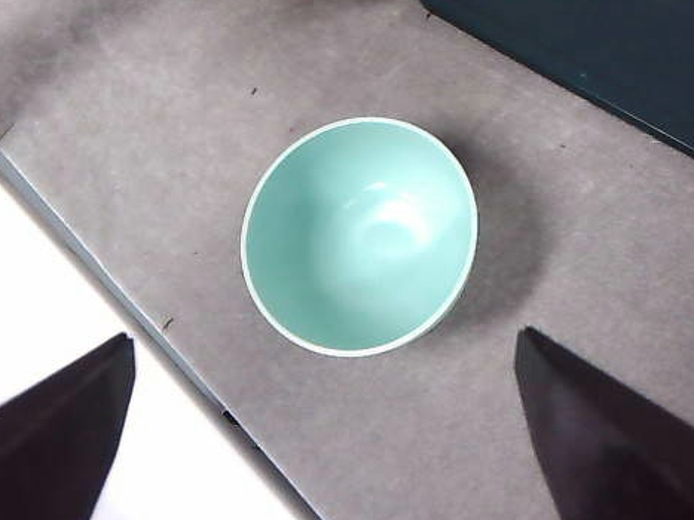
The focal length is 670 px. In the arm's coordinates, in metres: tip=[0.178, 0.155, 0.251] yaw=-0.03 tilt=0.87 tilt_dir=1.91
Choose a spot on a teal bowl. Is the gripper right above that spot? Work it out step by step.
Teal bowl: pixel (358, 235)
Going straight down, the gripper lands at: (515, 442)
Gap right in the picture ≈ -0.071 m
Gap up in the picture ≈ 0.109 m
Picture right, in the arm's axes = (cos(yaw), sin(yaw)) = (cos(-0.03), sin(-0.03)) = (1.000, -0.030)
Picture up, in the arm's axes = (-sin(yaw), cos(yaw)) = (0.030, 1.000)
Move = gap right × picture right + gap up × picture up = -0.071 × (1.000, -0.030) + 0.109 × (0.030, 1.000) = (-0.068, 0.111) m
Target = tip + move = (0.178, 0.155) + (-0.068, 0.111) = (0.110, 0.266) m
Length of the move = √((-0.068)² + 0.111²) = 0.130 m
Lined up (within 0.02 m)? 0.130 ≥ 0.02, so no
